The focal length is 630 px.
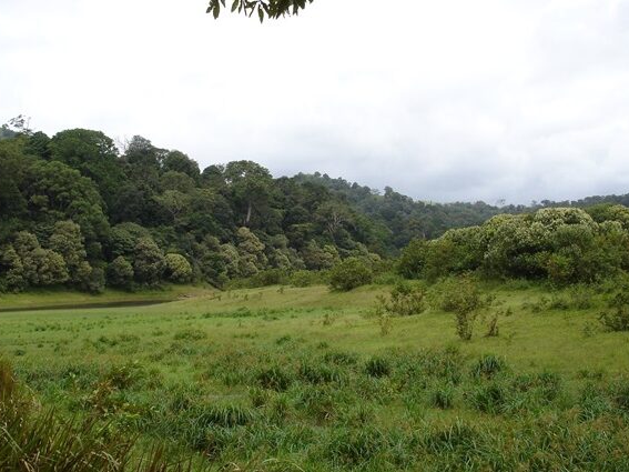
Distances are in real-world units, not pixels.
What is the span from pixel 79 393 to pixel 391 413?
228 inches

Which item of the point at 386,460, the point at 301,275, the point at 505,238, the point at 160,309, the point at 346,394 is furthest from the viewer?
the point at 301,275

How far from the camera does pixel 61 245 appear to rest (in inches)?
2612

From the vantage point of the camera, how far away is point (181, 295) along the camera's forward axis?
73.9 meters

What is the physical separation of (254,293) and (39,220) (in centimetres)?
4015

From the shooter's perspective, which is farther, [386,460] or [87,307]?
[87,307]

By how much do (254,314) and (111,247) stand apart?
4818 centimetres

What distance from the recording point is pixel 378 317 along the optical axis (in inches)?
941

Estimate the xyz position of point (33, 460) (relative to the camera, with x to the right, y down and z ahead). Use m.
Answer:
(-1.69, 1.36, 3.67)

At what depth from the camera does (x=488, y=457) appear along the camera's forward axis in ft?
24.9

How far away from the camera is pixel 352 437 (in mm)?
8343

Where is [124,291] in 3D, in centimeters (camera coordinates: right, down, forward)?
(-2250, 659, 7317)

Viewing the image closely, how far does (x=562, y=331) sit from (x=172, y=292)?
63.2 meters

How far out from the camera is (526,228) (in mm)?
31609

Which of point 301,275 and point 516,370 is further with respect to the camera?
point 301,275

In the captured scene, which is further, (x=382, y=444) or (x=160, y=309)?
(x=160, y=309)

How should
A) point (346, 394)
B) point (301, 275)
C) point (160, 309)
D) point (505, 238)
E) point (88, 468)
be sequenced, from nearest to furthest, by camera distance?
point (88, 468) → point (346, 394) → point (505, 238) → point (160, 309) → point (301, 275)

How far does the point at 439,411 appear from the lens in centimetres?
1028

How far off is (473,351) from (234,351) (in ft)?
19.8

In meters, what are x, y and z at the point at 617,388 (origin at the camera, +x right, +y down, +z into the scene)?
(4.85, 2.45, 10.69)

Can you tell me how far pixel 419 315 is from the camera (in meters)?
23.1

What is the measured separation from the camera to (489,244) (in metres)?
33.7

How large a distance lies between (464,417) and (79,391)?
706 centimetres
